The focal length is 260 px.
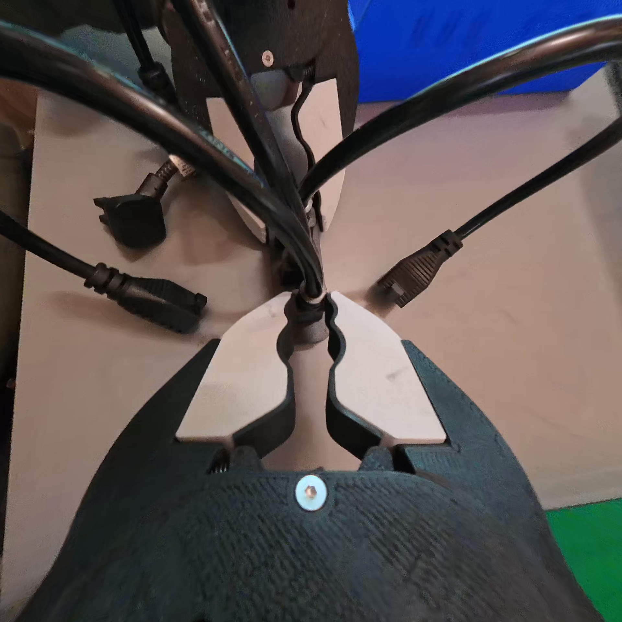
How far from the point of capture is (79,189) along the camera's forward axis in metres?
0.21

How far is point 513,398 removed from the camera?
22.2cm

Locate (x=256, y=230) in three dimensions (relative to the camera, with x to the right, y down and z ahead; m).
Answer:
(-0.042, -0.061, 0.198)

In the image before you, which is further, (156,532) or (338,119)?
(338,119)

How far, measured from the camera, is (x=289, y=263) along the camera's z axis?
16.9cm

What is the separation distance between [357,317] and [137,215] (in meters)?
0.17

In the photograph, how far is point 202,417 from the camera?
6.8cm

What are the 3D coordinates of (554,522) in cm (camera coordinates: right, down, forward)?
(17.9, 15.5, 19.2)

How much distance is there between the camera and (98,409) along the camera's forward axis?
0.604 feet

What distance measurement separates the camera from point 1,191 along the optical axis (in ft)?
0.64

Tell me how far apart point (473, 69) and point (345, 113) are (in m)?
0.11

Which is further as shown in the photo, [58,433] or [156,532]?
[58,433]

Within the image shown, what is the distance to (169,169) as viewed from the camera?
192 millimetres

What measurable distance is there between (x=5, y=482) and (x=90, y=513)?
25.8 centimetres

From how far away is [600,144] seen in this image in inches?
4.17

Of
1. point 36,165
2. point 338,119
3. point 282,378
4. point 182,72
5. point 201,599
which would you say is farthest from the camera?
point 36,165

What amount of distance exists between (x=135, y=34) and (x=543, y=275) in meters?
0.37

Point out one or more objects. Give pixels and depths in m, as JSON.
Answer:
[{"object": "blue bin", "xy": [471, 43], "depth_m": 0.214}, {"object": "black plug", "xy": [306, 319], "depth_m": 0.162}]
